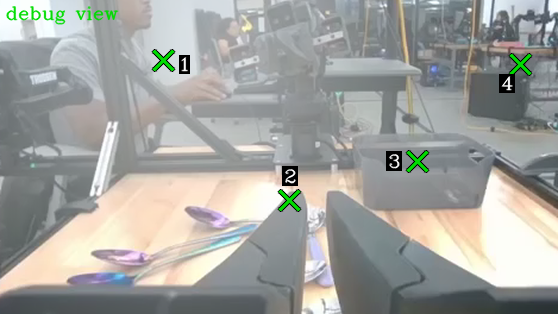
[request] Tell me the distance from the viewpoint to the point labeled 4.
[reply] 463.8cm.
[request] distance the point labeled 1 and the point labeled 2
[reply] 548.6cm.
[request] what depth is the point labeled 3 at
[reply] 68.8cm.
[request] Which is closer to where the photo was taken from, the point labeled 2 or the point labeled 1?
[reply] The point labeled 2.
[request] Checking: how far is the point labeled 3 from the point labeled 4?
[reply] 493.3cm.
